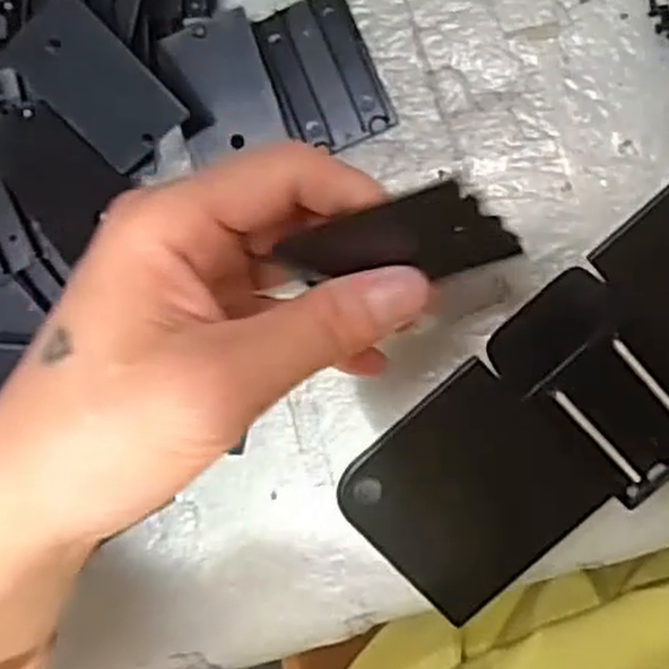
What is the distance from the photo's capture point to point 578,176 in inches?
10.99

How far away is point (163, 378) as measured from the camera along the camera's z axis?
0.203m

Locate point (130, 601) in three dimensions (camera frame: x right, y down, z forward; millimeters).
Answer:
(-71, 93, 327)

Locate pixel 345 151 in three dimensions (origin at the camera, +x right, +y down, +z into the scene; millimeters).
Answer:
(4, -64, 297)

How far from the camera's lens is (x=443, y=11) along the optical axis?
28.7 centimetres

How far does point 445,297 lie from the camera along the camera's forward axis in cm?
29.3

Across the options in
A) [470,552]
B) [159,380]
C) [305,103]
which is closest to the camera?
[159,380]

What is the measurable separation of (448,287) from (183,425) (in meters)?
0.119

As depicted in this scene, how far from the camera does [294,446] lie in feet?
1.012

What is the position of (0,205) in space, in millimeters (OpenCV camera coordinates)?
(-113, -45, 303)

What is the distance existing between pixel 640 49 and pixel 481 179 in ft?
0.229

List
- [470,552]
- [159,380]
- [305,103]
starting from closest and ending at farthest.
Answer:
1. [159,380]
2. [470,552]
3. [305,103]

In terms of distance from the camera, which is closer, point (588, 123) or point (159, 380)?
point (159, 380)

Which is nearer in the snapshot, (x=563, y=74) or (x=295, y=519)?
(x=563, y=74)

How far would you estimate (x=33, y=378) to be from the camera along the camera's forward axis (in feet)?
0.693

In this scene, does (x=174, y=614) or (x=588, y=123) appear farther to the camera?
(x=174, y=614)

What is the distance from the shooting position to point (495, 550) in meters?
0.269

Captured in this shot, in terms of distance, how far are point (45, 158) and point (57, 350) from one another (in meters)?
0.115

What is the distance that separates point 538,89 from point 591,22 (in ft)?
0.097

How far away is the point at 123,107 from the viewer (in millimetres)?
295

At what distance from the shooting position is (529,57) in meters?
0.282

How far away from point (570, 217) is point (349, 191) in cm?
9.8

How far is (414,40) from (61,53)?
0.388ft
